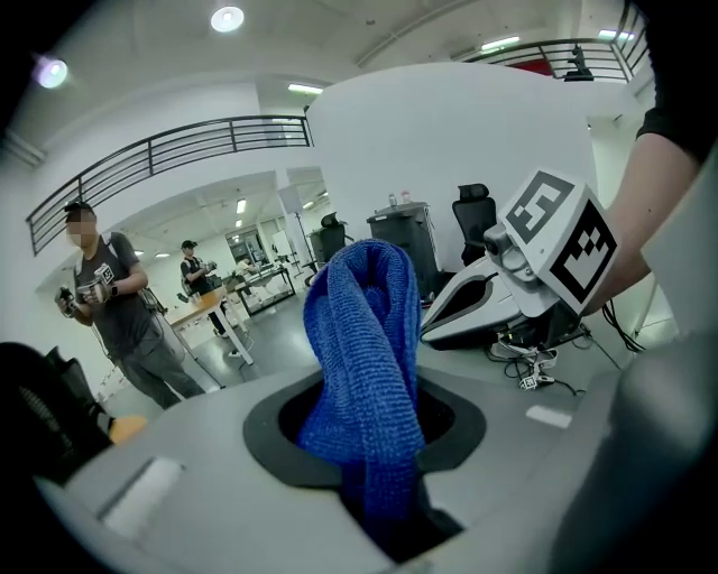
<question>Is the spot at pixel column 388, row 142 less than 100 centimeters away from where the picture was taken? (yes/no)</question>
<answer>no</answer>
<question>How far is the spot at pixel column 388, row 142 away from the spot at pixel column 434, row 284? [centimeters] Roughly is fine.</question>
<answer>197 centimeters</answer>
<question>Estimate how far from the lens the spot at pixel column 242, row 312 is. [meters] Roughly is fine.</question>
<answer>3.03 meters</answer>
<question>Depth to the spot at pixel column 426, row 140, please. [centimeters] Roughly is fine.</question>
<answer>157 centimeters</answer>
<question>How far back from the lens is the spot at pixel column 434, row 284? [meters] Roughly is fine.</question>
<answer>1.80 meters</answer>
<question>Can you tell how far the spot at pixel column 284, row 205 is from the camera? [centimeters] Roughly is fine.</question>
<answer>228 centimeters</answer>
